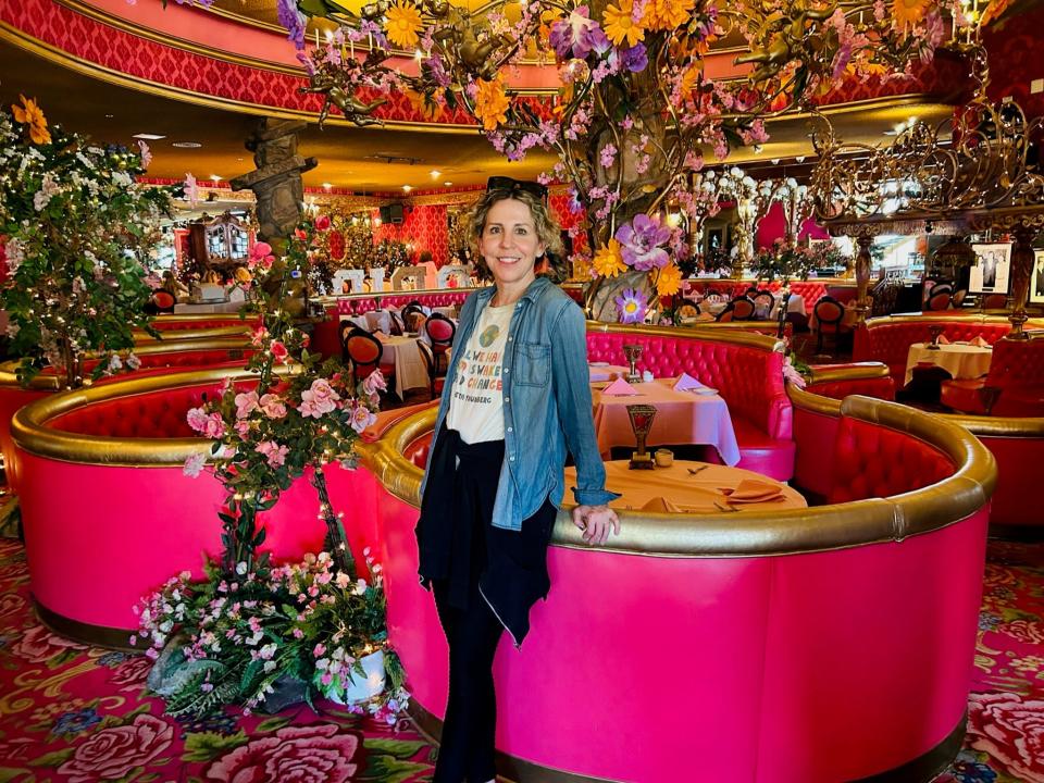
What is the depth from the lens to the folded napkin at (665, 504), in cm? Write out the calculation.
Edges: (640, 509), (684, 511)
True size parallel to the image plane ≈ 13.6 cm
Apparent size = √((684 − 640)² + (511 − 509)²) = 44 px
Focal length ≈ 760 px
Depth = focal length × true size ÷ apparent size = 760 × 13.6 ÷ 44 = 234.9 cm
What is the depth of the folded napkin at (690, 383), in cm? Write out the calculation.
Edges: (673, 386), (708, 386)
True size parallel to the image plane ≈ 21.5 cm
Apparent size = 708 − 673 = 35 px
Depth = focal length × true size ÷ apparent size = 760 × 21.5 ÷ 35 = 466.9 cm
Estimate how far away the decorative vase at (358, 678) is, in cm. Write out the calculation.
Edges: (383, 652), (334, 702)
True size parallel to the image plane ≈ 23.5 cm
Apparent size = √((383 − 334)² + (702 − 652)²) = 70 px
Depth = focal length × true size ÷ apparent size = 760 × 23.5 ÷ 70 = 255.1 cm
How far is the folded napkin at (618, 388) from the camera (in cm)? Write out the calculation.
Edges: (602, 392), (639, 392)
True size parallel to the image plane ≈ 21.8 cm
Apparent size = 639 − 602 = 37 px
Depth = focal length × true size ÷ apparent size = 760 × 21.8 ÷ 37 = 447.8 cm
